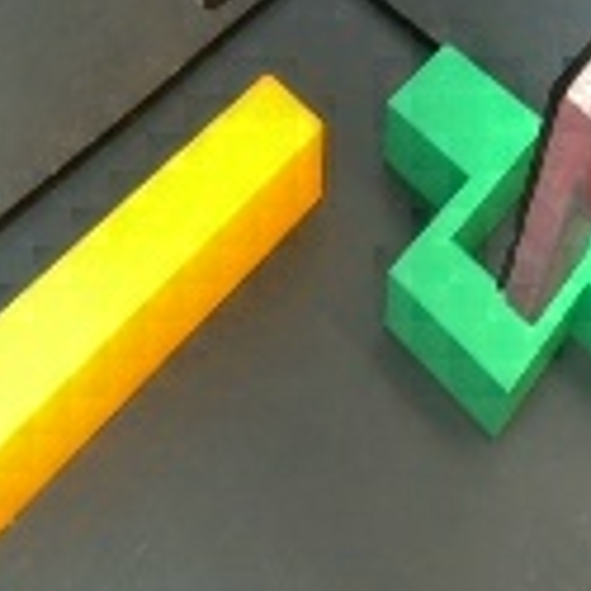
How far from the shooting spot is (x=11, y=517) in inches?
11.55

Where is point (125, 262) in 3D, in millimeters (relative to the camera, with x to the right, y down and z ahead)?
(-68, -10, 301)

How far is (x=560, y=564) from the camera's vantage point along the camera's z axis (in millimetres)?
279

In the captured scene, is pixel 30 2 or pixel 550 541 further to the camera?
pixel 30 2

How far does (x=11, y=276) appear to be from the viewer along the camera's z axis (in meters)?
0.34

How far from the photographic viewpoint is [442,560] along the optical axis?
281 millimetres

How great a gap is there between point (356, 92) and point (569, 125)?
28.4 centimetres

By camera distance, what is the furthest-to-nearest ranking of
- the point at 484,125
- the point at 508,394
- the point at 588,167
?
1. the point at 484,125
2. the point at 508,394
3. the point at 588,167

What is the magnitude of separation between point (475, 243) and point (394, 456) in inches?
3.39

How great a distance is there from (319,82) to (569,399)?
0.18 metres

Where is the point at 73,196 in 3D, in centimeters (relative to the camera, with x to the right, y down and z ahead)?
(-10.8, -3.7, 36.4)

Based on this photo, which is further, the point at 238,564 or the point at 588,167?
the point at 238,564

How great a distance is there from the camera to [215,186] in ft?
1.04

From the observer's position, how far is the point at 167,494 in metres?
0.30

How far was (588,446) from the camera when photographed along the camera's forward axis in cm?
29.9

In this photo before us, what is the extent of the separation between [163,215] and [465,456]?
0.14 m

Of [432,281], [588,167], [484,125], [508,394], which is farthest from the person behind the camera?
[484,125]

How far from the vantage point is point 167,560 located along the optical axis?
28.5cm

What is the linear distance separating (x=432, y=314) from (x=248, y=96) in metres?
0.12

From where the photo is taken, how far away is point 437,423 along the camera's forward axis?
12.05 inches

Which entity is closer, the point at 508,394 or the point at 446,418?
the point at 508,394

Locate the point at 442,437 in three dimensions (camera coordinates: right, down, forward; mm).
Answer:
(60, 43, 303)

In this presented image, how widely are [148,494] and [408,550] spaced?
0.337ft
